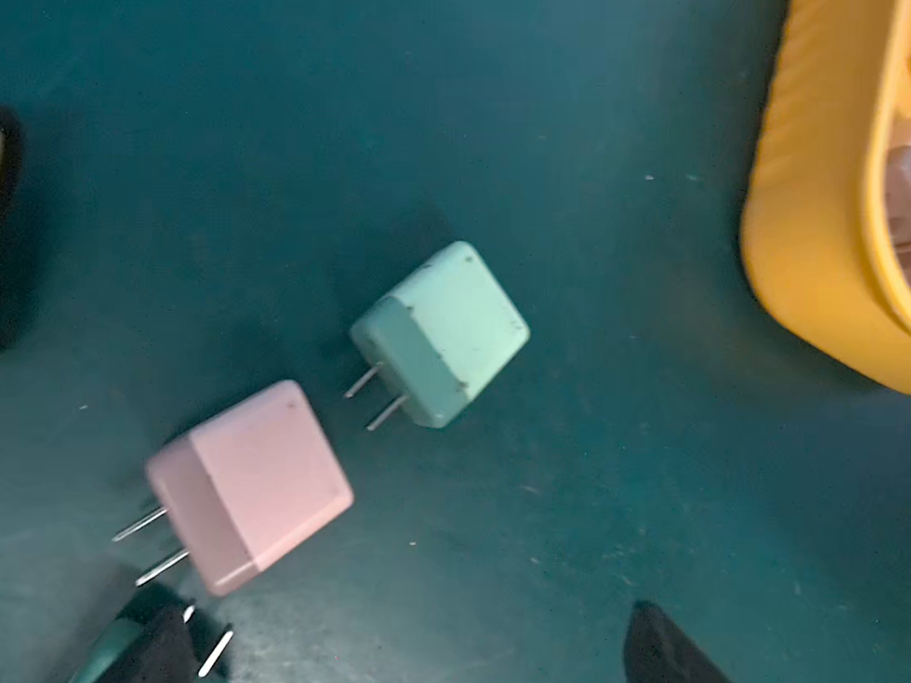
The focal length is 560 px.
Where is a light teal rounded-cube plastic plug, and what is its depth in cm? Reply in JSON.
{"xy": [441, 329], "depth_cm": 17.5}
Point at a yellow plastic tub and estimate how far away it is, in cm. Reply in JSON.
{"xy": [812, 257], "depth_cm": 20.2}
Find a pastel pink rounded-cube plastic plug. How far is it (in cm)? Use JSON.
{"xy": [264, 480], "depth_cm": 15.5}
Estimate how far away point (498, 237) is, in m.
0.213
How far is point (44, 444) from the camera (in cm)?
16.1
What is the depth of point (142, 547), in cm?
16.6
